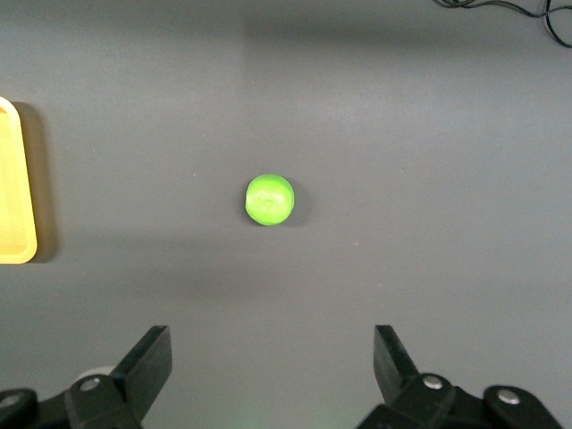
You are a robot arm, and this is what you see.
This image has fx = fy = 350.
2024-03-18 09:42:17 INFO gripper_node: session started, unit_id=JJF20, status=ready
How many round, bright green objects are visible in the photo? One
Distance from camera: which is greater, the apple seen at x=269, y=198 or the surface at x=373, y=337? Reply in plain English. Between the surface at x=373, y=337 and the apple seen at x=269, y=198, the one that lies farther from the camera is the surface at x=373, y=337.
I'd like to know the distance between the surface at x=247, y=102 and the apple seen at x=269, y=198. I need it in mm. Reply in plain English. A straight line from the surface at x=247, y=102 to the apple seen at x=269, y=198 would be 165 millimeters long.
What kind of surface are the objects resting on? The objects are resting on a plain, flat grey surface.
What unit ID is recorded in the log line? JJF20
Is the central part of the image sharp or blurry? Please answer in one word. Sharp
How much distance separates the camera from the surface at x=398, y=82, in mm? Reply in plain English. From the lens, the surface at x=398, y=82 is about 538 millimeters away.
please estimate depth for the surface at x=430, y=33
I need it in mm. Reply in plain English. In this image, the depth of the surface at x=430, y=33 is roughly 524 millimeters.
